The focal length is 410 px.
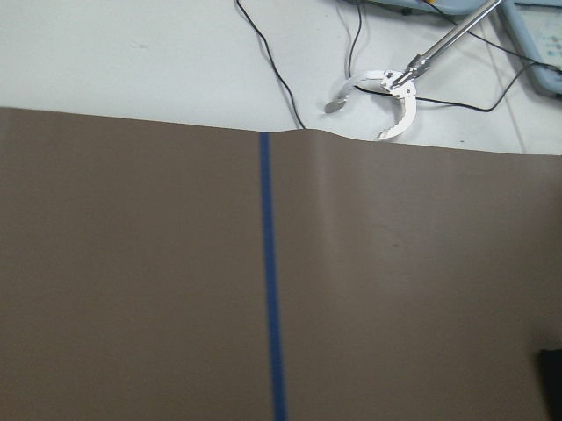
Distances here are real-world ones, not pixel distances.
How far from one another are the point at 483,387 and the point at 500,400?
0.017 meters

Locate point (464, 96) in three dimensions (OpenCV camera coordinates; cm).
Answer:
(28.3, -18.1, 63.3)

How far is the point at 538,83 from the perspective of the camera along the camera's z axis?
2.125ft

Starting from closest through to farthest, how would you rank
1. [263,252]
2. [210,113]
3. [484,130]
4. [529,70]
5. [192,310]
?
[192,310] → [263,252] → [210,113] → [484,130] → [529,70]

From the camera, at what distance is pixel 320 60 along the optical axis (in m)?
0.610

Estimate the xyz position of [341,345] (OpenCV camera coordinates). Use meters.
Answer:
(0.049, 0.109, 0.337)

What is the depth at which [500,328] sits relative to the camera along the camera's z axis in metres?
0.368

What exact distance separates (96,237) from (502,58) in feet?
2.267

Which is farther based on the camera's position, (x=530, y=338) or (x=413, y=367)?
(x=530, y=338)

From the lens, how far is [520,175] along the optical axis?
1.465ft

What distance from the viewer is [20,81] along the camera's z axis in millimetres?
510

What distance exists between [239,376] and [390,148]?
269mm

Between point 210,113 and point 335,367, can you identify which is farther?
point 210,113

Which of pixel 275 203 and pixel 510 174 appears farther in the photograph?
pixel 510 174

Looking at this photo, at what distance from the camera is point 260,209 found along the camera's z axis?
0.374 meters

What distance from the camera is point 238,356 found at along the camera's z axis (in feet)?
1.047

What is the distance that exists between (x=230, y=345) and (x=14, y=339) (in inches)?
6.18

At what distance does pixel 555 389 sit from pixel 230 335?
0.936 ft

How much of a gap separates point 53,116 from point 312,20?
16.86 inches

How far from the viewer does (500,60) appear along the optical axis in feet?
2.238

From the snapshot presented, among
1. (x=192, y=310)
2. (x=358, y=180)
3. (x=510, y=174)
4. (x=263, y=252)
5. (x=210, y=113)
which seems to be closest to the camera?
(x=192, y=310)

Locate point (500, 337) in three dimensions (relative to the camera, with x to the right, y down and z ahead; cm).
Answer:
(19.6, 11.2, 36.5)

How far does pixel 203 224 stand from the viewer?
35.8 centimetres
